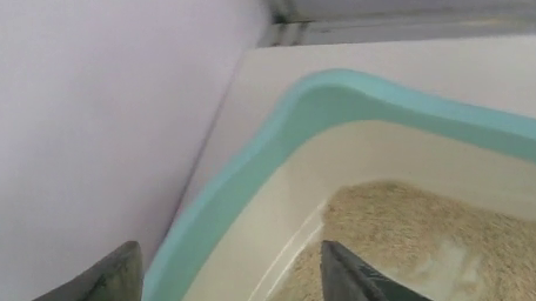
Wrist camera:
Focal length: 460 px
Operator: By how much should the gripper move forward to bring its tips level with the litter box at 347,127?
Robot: 0.200 metres
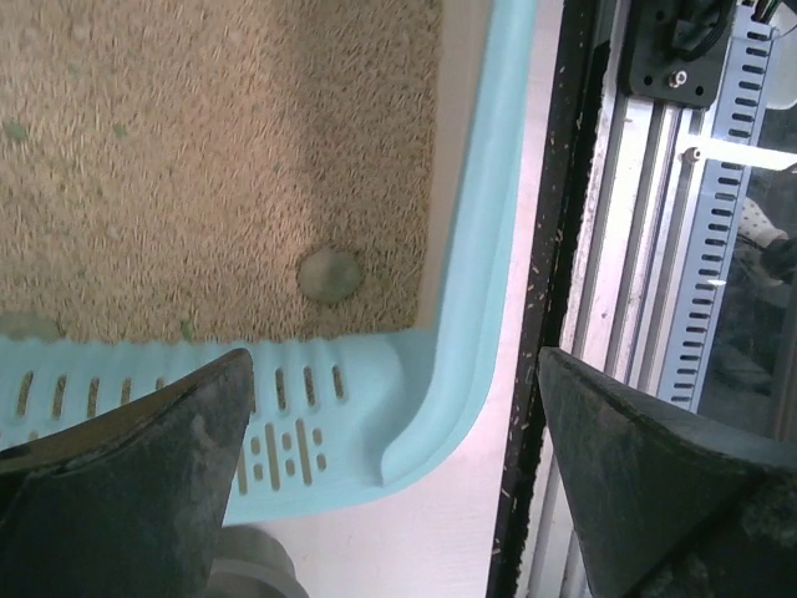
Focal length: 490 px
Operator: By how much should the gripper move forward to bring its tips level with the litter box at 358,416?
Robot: 0.020 metres
